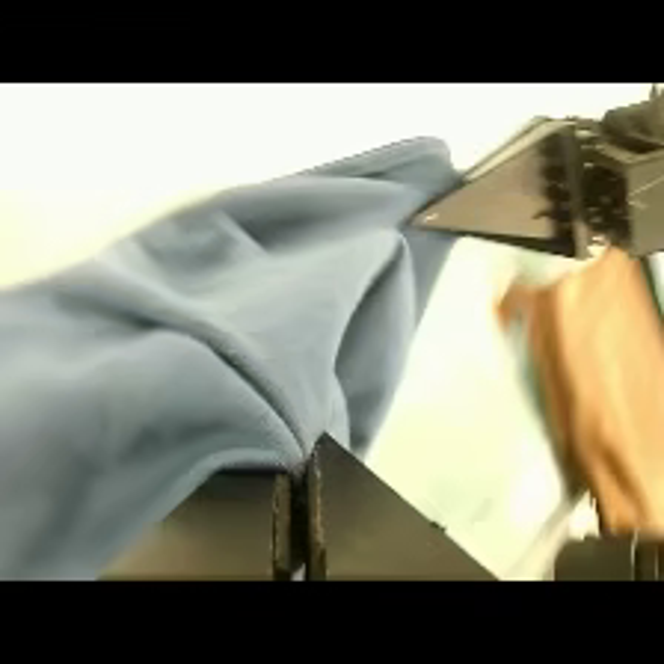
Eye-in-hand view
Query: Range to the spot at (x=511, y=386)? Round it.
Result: Its depth is about 67 cm.
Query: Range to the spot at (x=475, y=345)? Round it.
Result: Its depth is about 65 cm.
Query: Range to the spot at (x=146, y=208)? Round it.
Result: Its depth is about 44 cm.
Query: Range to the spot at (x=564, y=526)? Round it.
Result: Its depth is about 68 cm.
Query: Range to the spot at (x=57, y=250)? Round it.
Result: Its depth is about 39 cm.
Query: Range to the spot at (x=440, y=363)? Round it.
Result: Its depth is about 61 cm.
